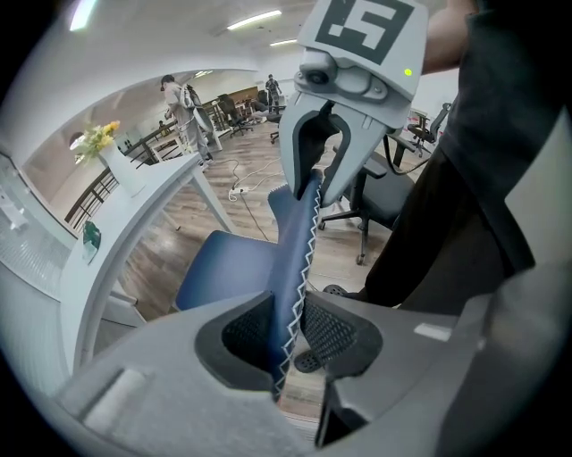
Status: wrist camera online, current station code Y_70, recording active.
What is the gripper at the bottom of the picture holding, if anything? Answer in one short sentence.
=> It is holding a dark blue item with white zigzag stitching along its edge.
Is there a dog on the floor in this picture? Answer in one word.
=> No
Find the real distance, not the image one, between the spot at (x=214, y=212) and the spot at (x=240, y=152). Report lengths in inches.
=> 85.4 inches
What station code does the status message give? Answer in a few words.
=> Y_70
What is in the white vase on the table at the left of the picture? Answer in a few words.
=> Yellow and white flowers
